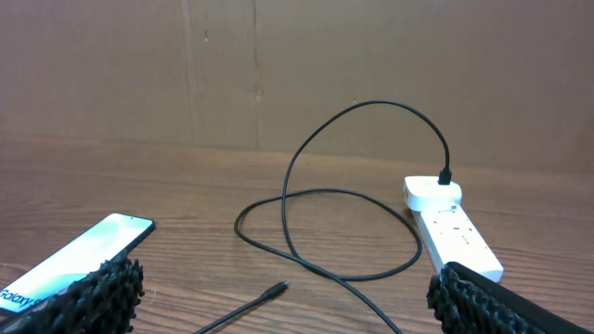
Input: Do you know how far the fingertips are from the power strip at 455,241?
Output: 315 millimeters
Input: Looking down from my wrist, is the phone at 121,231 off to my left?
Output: yes
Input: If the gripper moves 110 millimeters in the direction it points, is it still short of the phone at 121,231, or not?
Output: yes
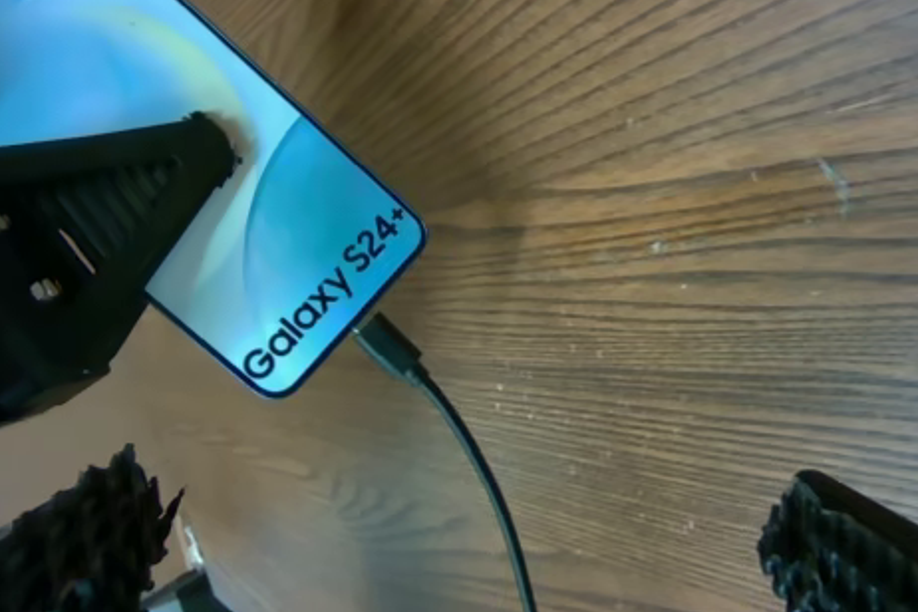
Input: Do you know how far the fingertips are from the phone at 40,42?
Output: 192 millimeters
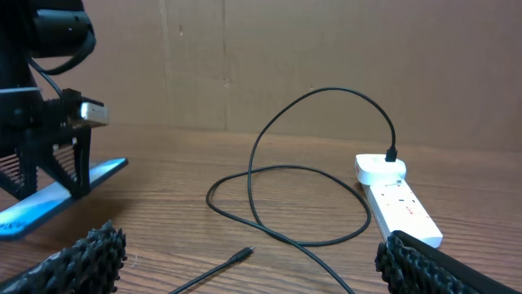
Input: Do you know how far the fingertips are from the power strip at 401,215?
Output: 309 millimeters
